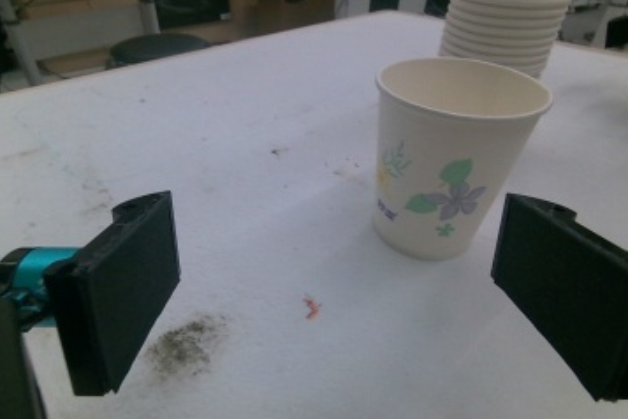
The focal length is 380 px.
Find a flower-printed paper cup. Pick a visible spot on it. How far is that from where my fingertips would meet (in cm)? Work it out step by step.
Where the fingertips would meet: at (333, 233), depth ≈ 11.4 cm
Flower-printed paper cup: at (449, 185), depth ≈ 16.4 cm
Forward = object depth − fingertip depth = 16.4 − 11.4 = 5.0 cm
Right of the fingertips ≈ 5.4 cm
Down from the fingertips ≈ -1.7 cm
Distance = √(forward² + right² + down²) = √(5.0² + 5.4² + (-1.7)²) = 7.6 cm
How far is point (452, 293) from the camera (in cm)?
17.6
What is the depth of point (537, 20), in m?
0.229
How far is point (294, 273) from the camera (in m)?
0.184
